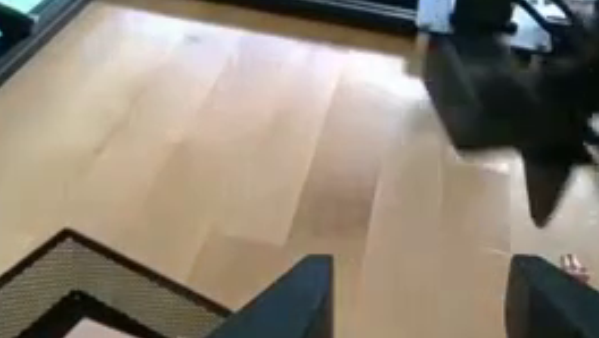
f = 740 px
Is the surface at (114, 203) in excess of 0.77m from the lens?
Nope.
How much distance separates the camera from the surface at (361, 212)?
Roughly 0.476m.
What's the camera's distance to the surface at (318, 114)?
Close to 0.561m.
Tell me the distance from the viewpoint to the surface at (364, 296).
The camera is 0.416m from the surface at (364, 296).
